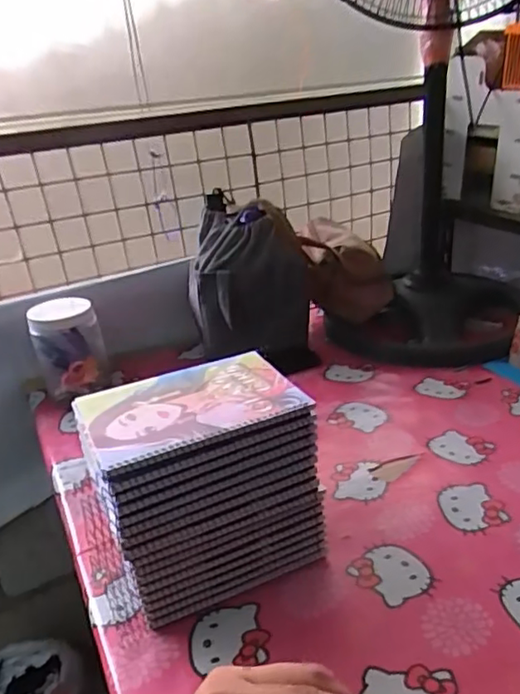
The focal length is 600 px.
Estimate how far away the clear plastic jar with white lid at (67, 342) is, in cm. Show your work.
Endpoints: (55, 298), (82, 395)
True span ≈ 16.3 cm
Span in pixels = sqrt((82 - 55)^2 + (395 - 298)^2) = 101 px
Distance from the camera = focal length * true span / span in pixels = 600 * 16.3 / 101 = 96.8 cm
